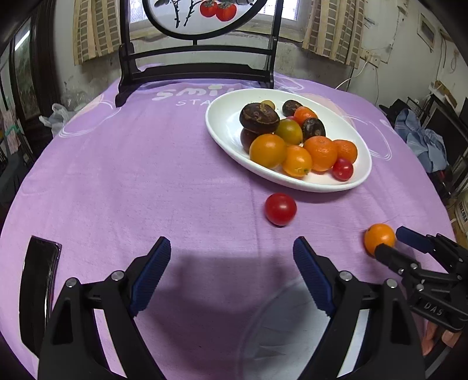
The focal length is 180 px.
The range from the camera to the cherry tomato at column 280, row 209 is 6.0 inches.
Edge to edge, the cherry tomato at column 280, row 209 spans 1.2 inches.
